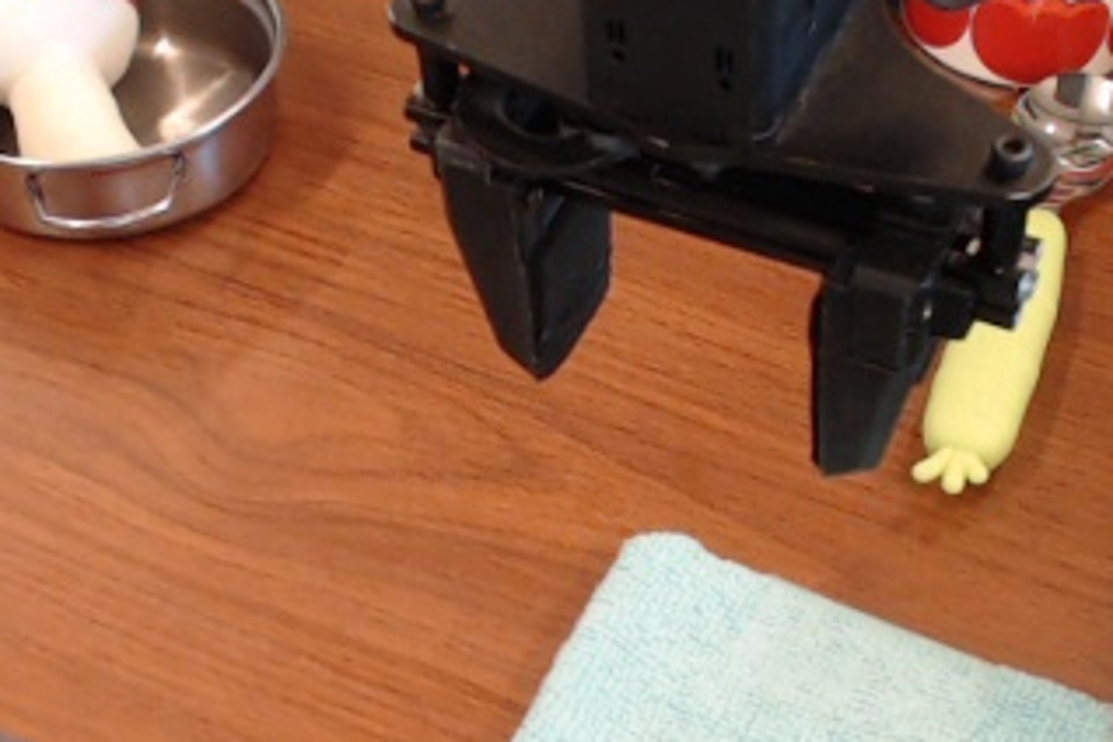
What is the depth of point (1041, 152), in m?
0.291
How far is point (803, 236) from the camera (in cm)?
31.5
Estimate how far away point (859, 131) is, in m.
0.296
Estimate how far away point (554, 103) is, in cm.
33.2
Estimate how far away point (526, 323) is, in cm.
35.0
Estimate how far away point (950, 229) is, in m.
0.299
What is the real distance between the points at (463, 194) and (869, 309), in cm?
6.7
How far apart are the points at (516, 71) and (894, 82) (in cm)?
5.5
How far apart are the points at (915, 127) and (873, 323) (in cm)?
2.9
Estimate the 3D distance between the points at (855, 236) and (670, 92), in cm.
3.6
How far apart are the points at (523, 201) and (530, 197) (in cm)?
0.2
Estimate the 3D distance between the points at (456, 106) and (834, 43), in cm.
5.9
